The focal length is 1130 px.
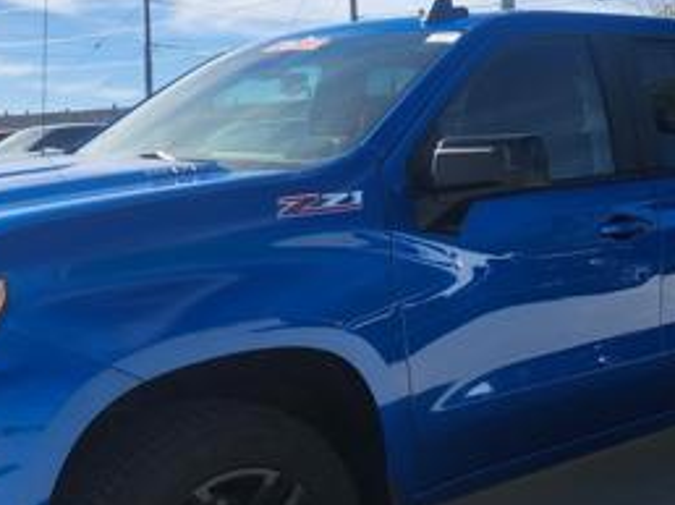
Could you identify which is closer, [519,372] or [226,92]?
[519,372]

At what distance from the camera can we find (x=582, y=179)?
3823 mm

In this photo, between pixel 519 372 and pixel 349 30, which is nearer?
pixel 519 372

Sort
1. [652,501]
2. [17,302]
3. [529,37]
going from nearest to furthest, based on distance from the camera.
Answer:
1. [17,302]
2. [529,37]
3. [652,501]

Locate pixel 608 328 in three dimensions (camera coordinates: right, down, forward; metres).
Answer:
(0.93, 0.26, 3.82)

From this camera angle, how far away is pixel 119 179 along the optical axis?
317 cm

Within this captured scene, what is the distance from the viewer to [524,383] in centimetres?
360

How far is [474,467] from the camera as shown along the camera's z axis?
11.8ft

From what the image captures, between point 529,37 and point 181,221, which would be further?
point 529,37

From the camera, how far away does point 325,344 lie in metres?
3.07

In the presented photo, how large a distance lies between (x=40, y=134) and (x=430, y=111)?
57.6 feet

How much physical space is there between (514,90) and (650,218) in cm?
69

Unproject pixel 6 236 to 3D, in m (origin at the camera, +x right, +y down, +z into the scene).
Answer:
(-0.73, -0.03, 2.66)

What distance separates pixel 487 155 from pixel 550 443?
1149 millimetres

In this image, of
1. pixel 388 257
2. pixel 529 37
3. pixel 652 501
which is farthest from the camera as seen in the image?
pixel 652 501

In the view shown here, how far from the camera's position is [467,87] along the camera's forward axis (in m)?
3.61

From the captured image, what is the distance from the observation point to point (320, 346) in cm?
306

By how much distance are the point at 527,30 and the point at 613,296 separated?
3.14 feet

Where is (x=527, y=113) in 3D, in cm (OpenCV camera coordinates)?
(64, -46, 380)

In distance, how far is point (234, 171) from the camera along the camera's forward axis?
3290 millimetres

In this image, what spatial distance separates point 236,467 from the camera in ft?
9.62

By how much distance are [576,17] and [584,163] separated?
567 mm

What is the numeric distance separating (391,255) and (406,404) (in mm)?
442
